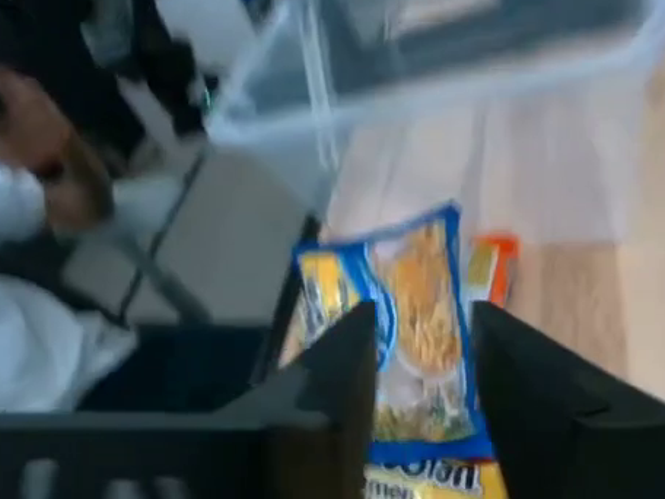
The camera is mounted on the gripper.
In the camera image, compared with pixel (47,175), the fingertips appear lower.
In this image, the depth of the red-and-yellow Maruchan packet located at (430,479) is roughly 8.4 inches.
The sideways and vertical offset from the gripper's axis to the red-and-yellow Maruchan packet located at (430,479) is 0.5 inches right and 4.7 inches down.
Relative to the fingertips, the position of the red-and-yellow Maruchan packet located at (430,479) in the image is lower.
